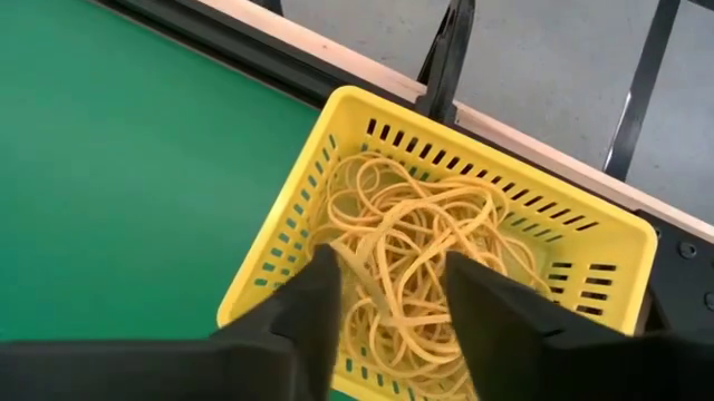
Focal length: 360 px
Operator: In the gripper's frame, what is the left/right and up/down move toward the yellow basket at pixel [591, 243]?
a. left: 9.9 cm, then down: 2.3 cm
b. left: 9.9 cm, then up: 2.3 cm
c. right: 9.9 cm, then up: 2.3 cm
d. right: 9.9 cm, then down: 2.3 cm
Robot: d. right: 9.9 cm, then down: 2.3 cm
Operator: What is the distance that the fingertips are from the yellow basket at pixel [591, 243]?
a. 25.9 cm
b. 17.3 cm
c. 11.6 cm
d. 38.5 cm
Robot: c. 11.6 cm
